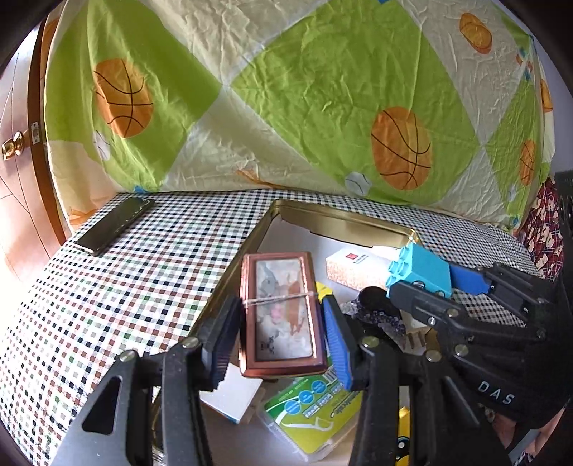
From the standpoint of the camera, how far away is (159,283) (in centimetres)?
21.2

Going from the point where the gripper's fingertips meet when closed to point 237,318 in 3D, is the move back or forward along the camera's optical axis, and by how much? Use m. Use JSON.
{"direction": "back", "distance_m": 0.028}

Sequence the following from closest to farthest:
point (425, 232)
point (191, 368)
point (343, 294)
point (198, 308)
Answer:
point (191, 368)
point (198, 308)
point (343, 294)
point (425, 232)

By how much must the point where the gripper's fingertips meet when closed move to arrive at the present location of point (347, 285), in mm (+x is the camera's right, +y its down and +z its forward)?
(69, 6, 84)

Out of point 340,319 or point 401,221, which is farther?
point 401,221

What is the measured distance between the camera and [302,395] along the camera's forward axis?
0.363 feet

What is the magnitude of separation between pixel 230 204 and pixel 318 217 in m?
0.161

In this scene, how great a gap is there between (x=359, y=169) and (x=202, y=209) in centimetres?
28.4

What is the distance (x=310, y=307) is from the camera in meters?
0.110

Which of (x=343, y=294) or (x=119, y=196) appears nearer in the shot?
(x=343, y=294)

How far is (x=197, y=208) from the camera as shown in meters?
0.345

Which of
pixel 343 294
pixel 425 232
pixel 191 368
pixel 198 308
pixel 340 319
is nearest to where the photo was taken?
pixel 191 368

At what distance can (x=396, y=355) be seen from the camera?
66 mm

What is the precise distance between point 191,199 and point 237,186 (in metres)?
0.090

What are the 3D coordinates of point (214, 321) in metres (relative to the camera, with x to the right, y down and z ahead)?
(-0.029, 0.034, 0.091)

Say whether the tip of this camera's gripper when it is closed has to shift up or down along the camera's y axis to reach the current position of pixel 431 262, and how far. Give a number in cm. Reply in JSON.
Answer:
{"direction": "up", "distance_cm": 2.2}

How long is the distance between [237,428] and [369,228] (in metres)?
0.265

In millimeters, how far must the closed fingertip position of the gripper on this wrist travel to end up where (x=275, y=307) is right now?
21

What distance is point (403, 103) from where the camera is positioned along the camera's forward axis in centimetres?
27.4

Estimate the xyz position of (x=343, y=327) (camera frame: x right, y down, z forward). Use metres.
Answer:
(0.027, 0.036, 0.088)

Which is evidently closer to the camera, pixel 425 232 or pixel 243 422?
pixel 243 422

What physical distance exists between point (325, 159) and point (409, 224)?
203 mm

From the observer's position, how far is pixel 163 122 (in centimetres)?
29.0

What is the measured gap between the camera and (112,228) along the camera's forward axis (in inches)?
10.63

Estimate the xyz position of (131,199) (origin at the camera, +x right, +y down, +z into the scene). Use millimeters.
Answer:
(-281, -86, 341)

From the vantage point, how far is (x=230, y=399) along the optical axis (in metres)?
0.099

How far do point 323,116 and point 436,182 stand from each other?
281 mm
